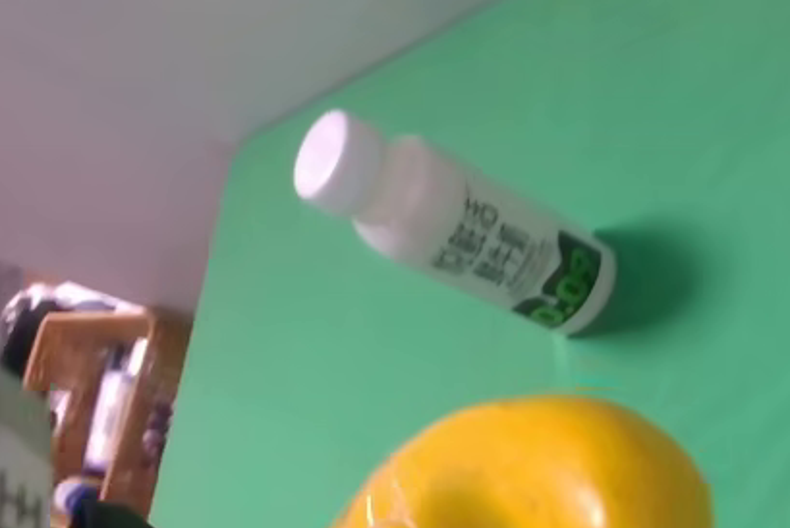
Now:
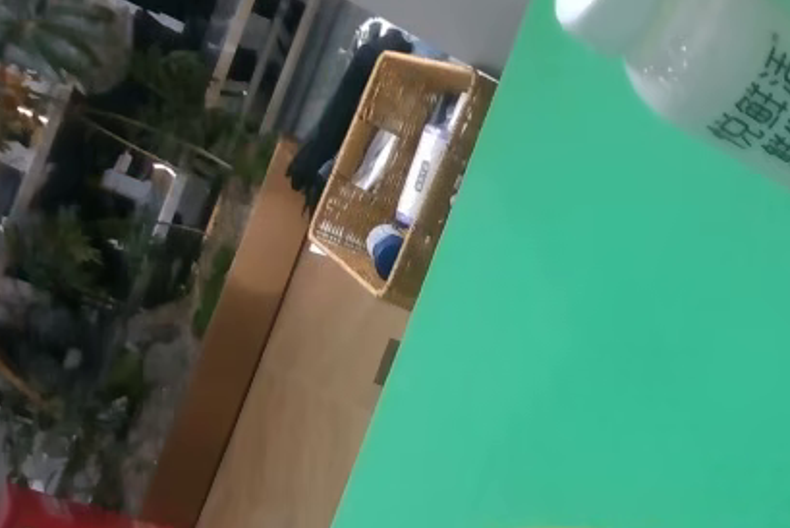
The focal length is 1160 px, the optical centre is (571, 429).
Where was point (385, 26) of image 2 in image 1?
[37, 296]
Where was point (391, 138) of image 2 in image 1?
[65, 396]
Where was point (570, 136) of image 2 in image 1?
[282, 329]
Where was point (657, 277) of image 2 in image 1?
[393, 416]
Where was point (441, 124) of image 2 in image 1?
[120, 370]
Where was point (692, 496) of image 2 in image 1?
out of view
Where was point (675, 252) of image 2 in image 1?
[404, 393]
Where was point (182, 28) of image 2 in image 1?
out of view
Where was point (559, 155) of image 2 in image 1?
[274, 347]
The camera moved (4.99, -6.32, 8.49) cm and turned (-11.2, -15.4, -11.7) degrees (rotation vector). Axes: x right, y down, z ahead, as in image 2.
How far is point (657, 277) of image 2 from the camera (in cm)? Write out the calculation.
Match in image 1: (393, 416)
Lens distortion: small
Corrected for the turn = (393, 416) rotated by (11.2, 15.4, 11.7) degrees = (735, 182)
Disparity in y = 182 - 277 = -95 px
Pixels from centre = 182 - 429 = -247 px
Depth = (focal length × move down - pixels from centre × move ahead) / disparity = (1160 × (-6.32) - (-247) × 8.49) / (-95) = (-7331.2 - (-2097.03)) / (-95) = -5234.17 / (-95) = 55.1 cm
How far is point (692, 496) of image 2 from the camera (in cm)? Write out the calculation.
Match in image 1: out of view, so can't triangulate
Depth ≈ 47.3 cm
